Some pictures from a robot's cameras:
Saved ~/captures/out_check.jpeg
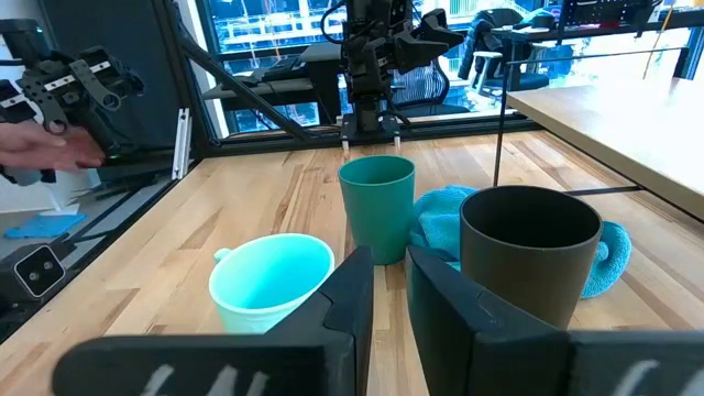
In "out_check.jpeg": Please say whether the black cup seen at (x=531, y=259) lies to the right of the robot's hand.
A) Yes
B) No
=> A
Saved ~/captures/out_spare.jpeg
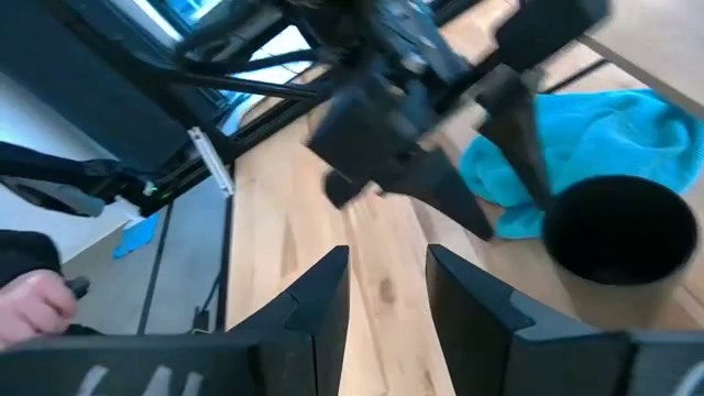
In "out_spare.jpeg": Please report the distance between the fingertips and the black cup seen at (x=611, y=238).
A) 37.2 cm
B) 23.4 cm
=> B
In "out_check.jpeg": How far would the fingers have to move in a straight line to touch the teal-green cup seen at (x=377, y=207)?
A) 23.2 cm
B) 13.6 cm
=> A
